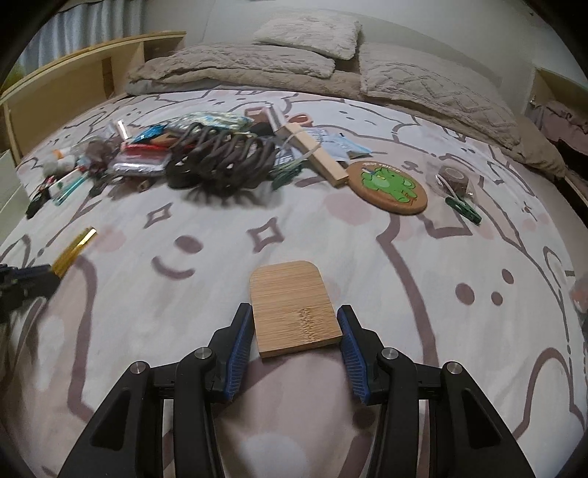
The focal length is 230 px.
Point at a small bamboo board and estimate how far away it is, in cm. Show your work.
Pixel: (294, 307)
Opposite edges: (253, 314), (329, 299)
Size in the image = √((329 - 253)² + (314 - 299)²) = 77 px
Physical size ≈ 4.0 cm
Distance = focal length · physical size / size in the image = 230 · 4.0 / 77 = 11.9 cm
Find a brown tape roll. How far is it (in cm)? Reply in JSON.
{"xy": [456, 178], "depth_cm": 23.0}
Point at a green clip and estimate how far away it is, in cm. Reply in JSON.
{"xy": [463, 209], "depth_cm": 21.1}
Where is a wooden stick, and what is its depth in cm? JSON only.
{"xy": [315, 154], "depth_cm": 21.9}
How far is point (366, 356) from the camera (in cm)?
7.7
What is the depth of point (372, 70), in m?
0.542
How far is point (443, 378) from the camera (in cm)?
6.0
